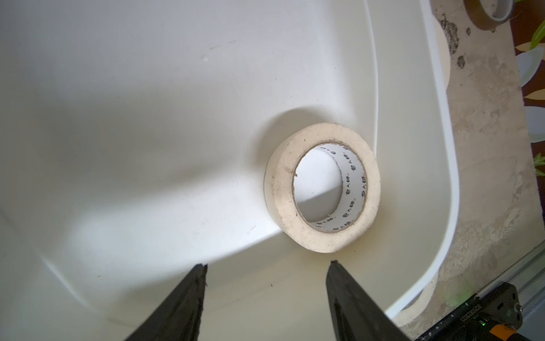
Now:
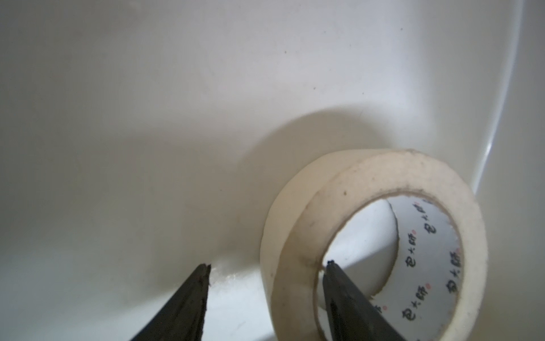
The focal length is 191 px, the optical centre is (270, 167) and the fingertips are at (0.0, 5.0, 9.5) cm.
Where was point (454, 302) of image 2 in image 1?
[364, 200]
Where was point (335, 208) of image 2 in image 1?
[300, 146]
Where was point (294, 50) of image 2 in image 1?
[281, 77]
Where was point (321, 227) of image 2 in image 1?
[294, 155]
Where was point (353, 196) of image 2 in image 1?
[309, 141]
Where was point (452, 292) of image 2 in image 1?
[363, 196]
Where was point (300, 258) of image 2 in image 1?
[285, 168]
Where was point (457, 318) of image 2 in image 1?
[366, 209]
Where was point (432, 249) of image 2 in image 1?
[355, 179]
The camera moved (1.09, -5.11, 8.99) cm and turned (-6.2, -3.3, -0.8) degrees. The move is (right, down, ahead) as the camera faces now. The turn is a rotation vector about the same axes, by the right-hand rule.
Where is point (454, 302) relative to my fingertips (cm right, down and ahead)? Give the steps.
Same point in image 1: (364, 200)
Lens distortion: small
Corrected for the turn = (364, 200) rotated by (6.2, 3.3, 0.8) degrees = (376, 181)
Shift in y = 181 - 302 = -121 px
Pixels from centre = 181 - 167 = 14 px
Depth = (focal length * move down - pixels from centre * move ahead) / shift = (191 * (-5.11) - 14 * 8.99) / (-121) = (-976.01 - 125.86) / (-121) = -1101.87 / (-121) = 9.1 cm
Right of the camera ≈ 8.8 cm
Down from the camera ≈ 6.0 cm
Offset = (right, down, depth) - fingertips = (8.8, 6.0, 9.1) - (0.0, 5.0, 9.5) = (8.8, 1.0, -0.4) cm
Between the fingers? no
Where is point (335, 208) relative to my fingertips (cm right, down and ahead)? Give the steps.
Same point in image 1: (300, 146)
Lens distortion: small, but non-square pixels can throw off triangulation
Depth by eye ≈ 7.8 cm
Right of the camera = (x - centre x) * depth / focal length = (335 - 270) * 7.8 / 191 = 2.7 cm
Down from the camera = (y - centre y) * depth / focal length = (208 - 167) * 7.8 / 191 = 1.7 cm
Offset = (right, down, depth) - fingertips = (2.7, 1.7, 7.8) - (0.0, 5.0, 9.5) = (2.7, -3.3, -1.7) cm
Between the fingers? no
